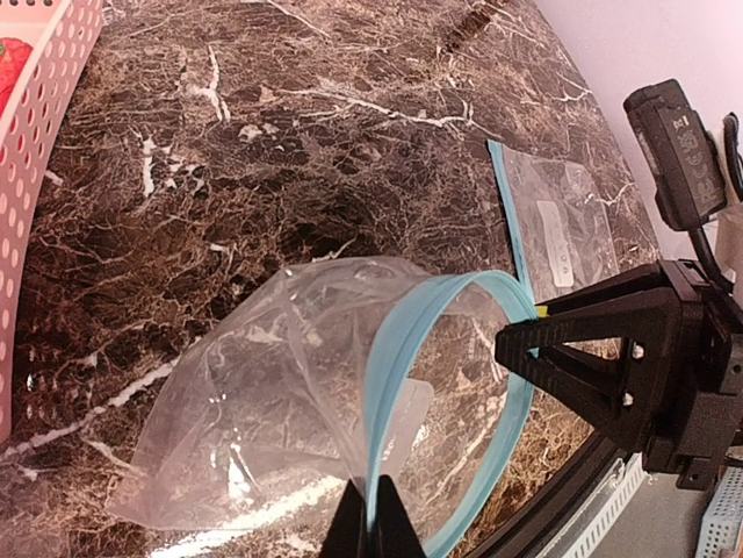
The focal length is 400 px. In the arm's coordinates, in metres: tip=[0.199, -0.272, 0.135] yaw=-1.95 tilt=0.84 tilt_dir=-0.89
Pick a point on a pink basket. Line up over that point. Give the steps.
Pink basket: pixel (60, 28)
Where the gripper would land: (258, 441)
Error right in the picture ≈ -0.138 m
Error up in the picture ≈ 0.181 m
Picture right, in the arm's axes = (cos(yaw), sin(yaw)) = (cos(-1.95), sin(-1.95)) = (-0.370, -0.929)
Picture up, in the arm's axes = (-sin(yaw), cos(yaw)) = (0.929, -0.370)
Move = error right × picture right + error up × picture up = -0.138 × (-0.370, -0.929) + 0.181 × (0.929, -0.370) = (0.219, 0.061) m
Goal = tip + move = (0.199, -0.272) + (0.219, 0.061) = (0.418, -0.211) m
Distance to move = √(0.219² + 0.061²) = 0.227 m
Lined up already (within 0.02 m)? 0.227 ≥ 0.02, so no
